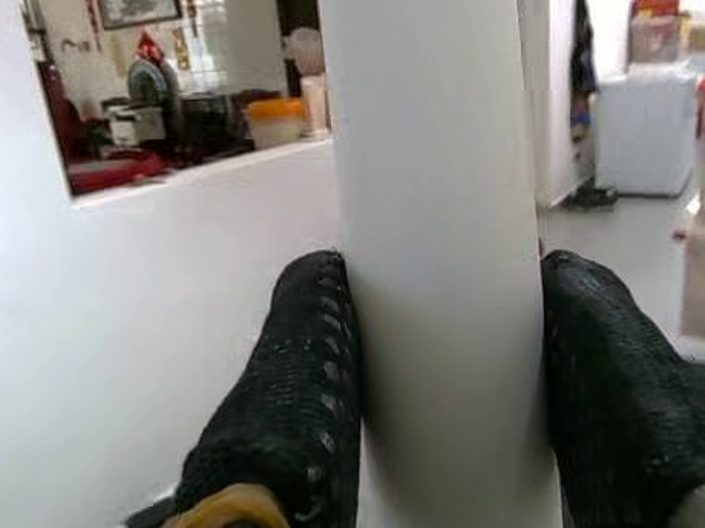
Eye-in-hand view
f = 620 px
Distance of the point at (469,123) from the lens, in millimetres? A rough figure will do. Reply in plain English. It's roughly 76 mm from the lens.
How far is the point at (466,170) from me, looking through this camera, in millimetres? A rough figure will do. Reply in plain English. Estimated at 76 mm.
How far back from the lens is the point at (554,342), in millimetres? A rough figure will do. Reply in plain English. 81 mm or so.
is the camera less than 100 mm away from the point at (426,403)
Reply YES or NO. YES
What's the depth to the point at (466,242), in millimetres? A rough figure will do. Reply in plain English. Looks like 77 mm.
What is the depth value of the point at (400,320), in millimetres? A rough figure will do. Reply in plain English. Maybe 80 mm.
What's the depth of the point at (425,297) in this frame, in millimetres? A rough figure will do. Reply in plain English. 78 mm, roughly.
